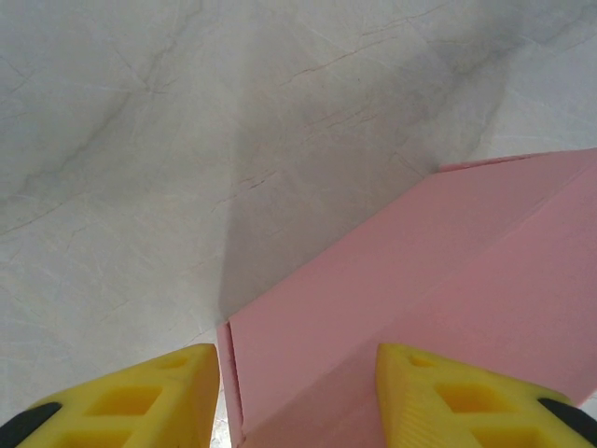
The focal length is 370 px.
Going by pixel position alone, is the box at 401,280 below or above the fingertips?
Above.
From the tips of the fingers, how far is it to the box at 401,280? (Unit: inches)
1.7 in.
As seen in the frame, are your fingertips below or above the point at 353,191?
Below.
